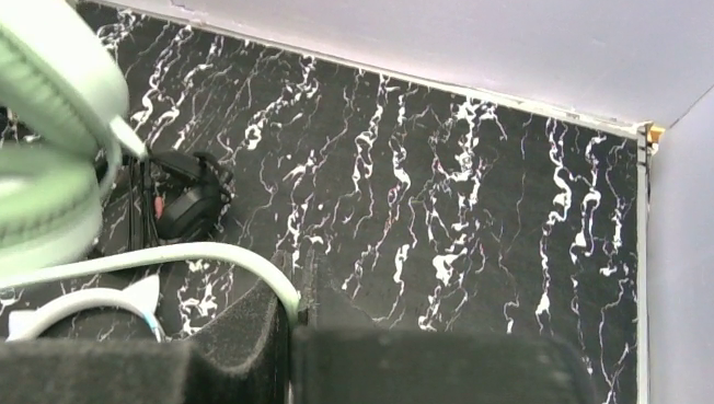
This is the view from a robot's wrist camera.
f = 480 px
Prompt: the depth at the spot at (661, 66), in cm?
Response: 66.2 cm

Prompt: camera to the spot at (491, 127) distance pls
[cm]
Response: 71.6 cm

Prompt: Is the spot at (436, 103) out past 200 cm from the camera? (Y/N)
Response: N

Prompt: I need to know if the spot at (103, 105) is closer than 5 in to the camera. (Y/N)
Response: N

